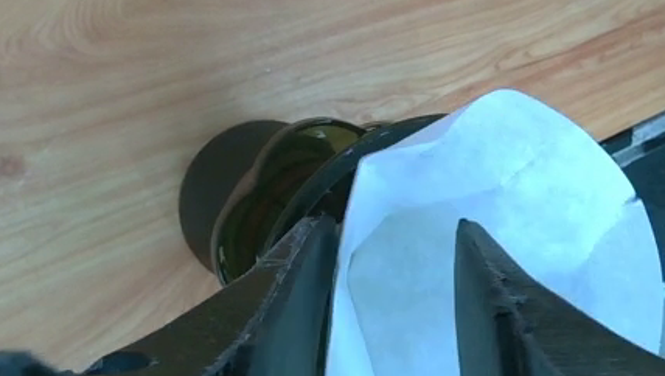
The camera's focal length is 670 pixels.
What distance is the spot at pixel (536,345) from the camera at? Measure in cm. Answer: 7.8 centimetres
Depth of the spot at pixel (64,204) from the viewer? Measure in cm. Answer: 34.4 centimetres
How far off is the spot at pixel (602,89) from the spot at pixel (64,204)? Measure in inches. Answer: 13.3 inches
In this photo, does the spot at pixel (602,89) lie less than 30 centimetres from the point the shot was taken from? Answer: No
